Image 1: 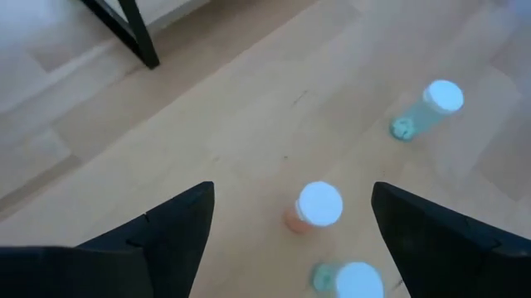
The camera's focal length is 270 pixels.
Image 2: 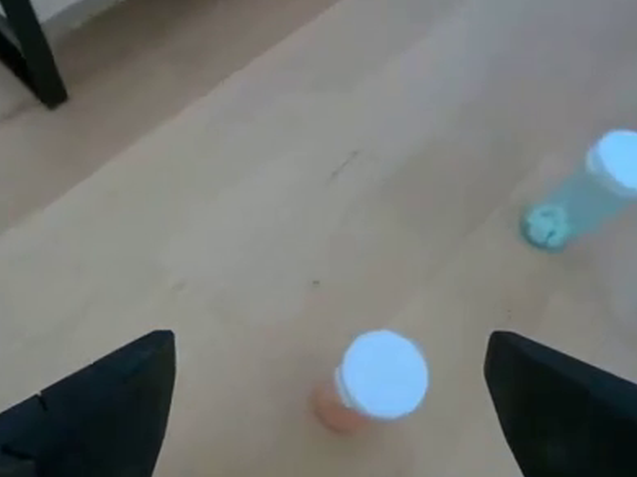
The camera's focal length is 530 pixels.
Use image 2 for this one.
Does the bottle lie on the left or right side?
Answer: right
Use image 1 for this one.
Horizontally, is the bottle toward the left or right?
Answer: right
